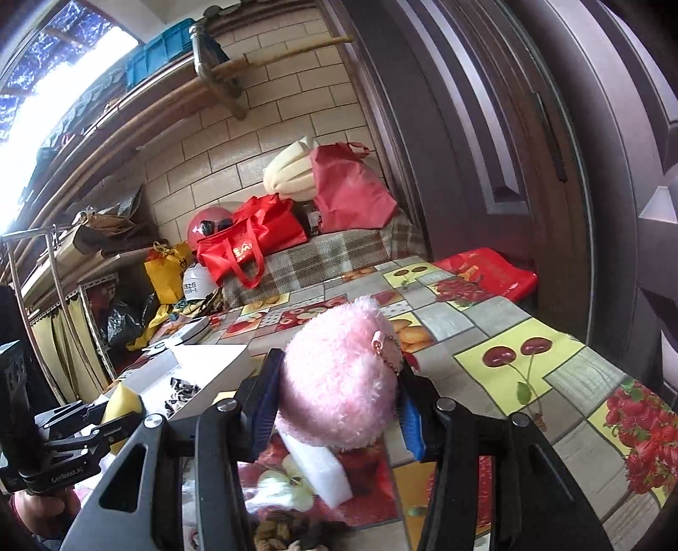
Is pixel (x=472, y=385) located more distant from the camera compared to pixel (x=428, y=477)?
yes

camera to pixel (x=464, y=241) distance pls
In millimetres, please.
834

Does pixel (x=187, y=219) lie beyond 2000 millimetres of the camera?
no

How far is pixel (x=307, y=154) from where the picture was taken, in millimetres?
856

